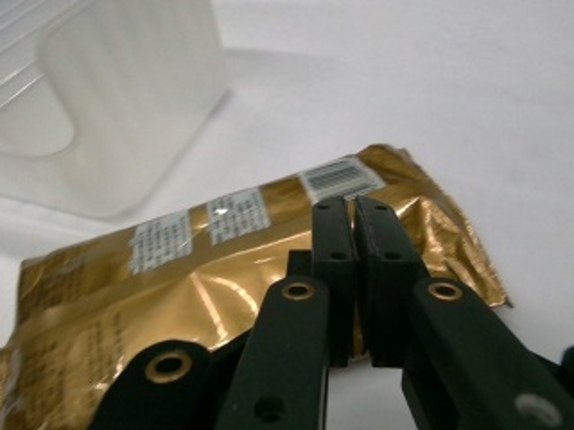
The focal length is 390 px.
Give me the depth of the container wall near (115,108). Give it in cm.
Approx. 17.7 cm

Checking: how far is the point at (47,124) from my camera right now, in cm?
Approx. 19.7 cm

Which of these two is further from the camera: the point at (476,409), the packet near (160,278)?
The packet near (160,278)

Need depth of the point at (135,262) from the camera. Give it in cm.
Approx. 15.4 cm

Work out how far the point at (443,181) is from the camera's viewpoint. Give it in cm.
Approx. 18.1 cm

